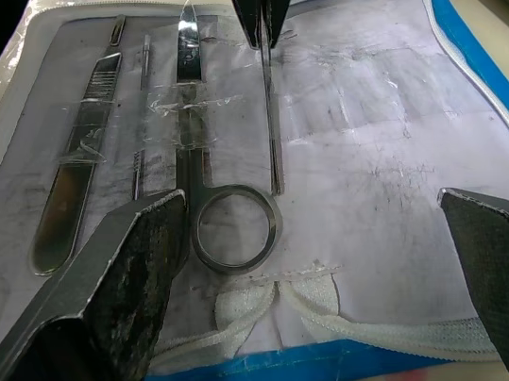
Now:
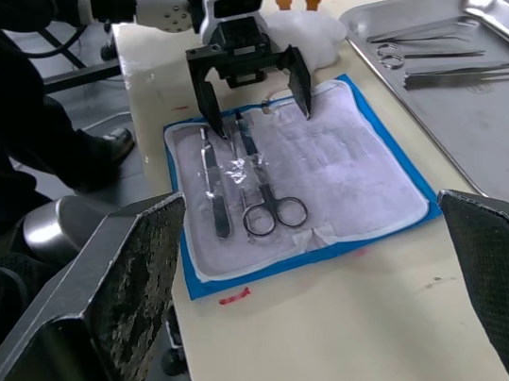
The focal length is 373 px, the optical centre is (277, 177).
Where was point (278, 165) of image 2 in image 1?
[236, 112]
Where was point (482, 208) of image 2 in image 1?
on the gripper
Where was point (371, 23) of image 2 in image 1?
out of view
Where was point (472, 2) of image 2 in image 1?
out of view
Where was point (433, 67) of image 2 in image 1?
out of view
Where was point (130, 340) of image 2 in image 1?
on the gripper
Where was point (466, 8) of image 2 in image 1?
out of view
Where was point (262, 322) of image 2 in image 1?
out of view
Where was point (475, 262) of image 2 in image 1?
on the gripper
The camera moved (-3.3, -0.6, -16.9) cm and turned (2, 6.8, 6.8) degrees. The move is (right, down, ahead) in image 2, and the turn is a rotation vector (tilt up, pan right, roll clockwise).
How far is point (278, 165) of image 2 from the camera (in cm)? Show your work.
Same point in image 1: (236, 112)
Lens distortion: small
Corrected for the turn = (236, 112) rotated by (-2, -6.8, -6.8) degrees = (184, 132)
Shift in x = 184 - 278 = -94 px
Pixels from centre = 184 - 277 = -93 px
Depth = (focal length * move right - pixels from centre * move ahead) / shift = (373 * (-3.3) - (-93) * (-16.9)) / (-94) = (-1230.9 - 1571.7) / (-94) = -2802.6 / (-94) = 29.8 cm
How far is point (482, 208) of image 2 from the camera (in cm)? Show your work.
Same point in image 1: it moves with the camera, so can't triangulate
Depth by eye: about 8.1 cm
